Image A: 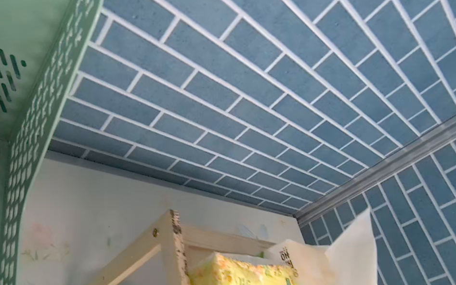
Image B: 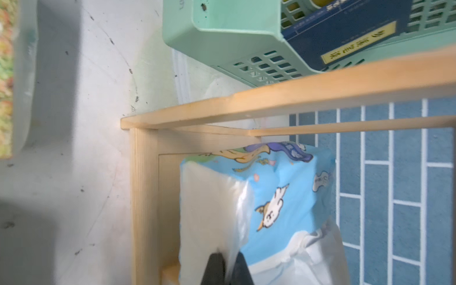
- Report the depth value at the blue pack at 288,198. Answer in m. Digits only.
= 0.126
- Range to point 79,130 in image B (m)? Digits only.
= 0.135
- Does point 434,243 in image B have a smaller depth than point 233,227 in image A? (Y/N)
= Y
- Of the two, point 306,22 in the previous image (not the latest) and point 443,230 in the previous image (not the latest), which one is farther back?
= point 443,230 in the previous image (not the latest)
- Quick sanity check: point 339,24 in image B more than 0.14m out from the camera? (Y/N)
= Y
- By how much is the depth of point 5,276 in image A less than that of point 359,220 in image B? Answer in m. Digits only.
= 0.088
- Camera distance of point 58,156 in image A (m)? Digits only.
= 0.480
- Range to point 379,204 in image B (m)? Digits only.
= 0.357
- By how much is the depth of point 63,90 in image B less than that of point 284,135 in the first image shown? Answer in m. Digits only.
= 0.509
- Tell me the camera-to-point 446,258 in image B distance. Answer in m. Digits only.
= 0.306
